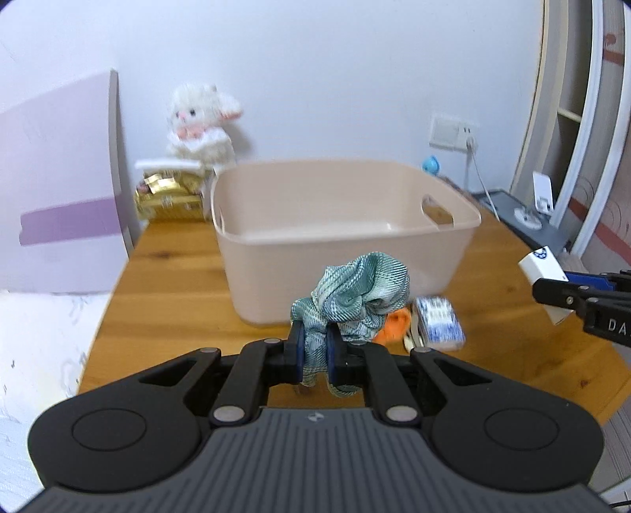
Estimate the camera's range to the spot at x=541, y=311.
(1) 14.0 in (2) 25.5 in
1
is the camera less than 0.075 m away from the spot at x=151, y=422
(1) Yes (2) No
1
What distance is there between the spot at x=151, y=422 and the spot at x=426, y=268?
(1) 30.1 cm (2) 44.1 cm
1
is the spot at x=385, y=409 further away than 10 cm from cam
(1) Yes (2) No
2
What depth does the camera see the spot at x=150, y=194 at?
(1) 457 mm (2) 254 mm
1
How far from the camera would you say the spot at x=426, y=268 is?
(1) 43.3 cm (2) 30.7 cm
2
